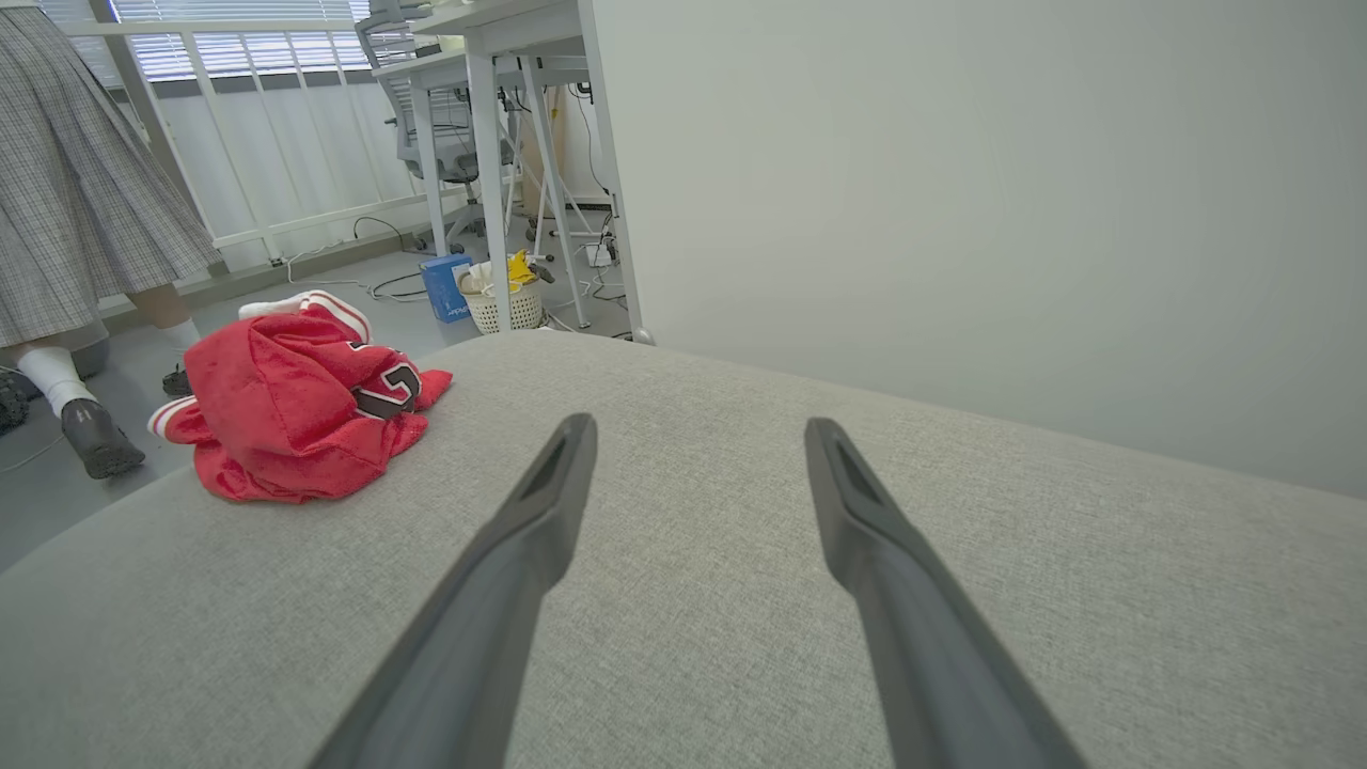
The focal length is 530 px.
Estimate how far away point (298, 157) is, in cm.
252.1
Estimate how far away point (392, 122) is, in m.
2.736
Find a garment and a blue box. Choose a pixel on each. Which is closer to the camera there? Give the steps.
Garment: at (296, 420), depth ≈ 30.1 cm
Blue box: at (439, 268), depth ≈ 169.7 cm
Comparison: 30.1 < 169.7
Closer: garment
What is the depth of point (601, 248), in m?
2.217
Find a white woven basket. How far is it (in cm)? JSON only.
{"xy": [476, 297], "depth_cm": 157.9}
